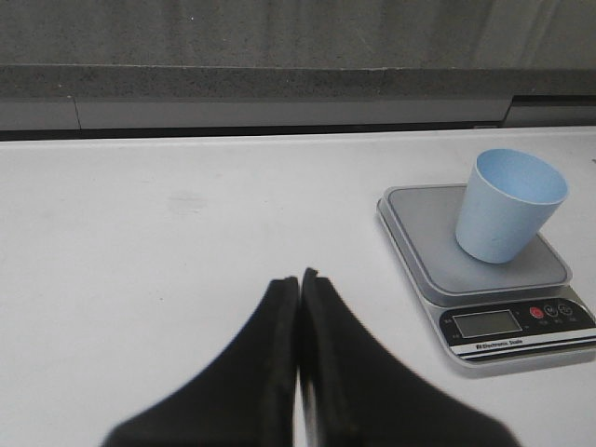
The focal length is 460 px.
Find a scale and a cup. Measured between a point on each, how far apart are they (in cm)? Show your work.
Scale: at (516, 311), depth ~ 39.7 cm
Cup: at (516, 211), depth ~ 36.2 cm
Gap across the image ~ 8.7 cm
Depth gap = 39.7 - 36.2 = 3.5 cm
Straight-line distance = sqrt(gap across the image**2 + depth gap**2) = sqrt(8.7**2 + 3.5**2) = 9.4 cm
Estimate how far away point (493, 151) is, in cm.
40.5
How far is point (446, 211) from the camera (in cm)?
45.9
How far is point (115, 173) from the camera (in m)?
0.504
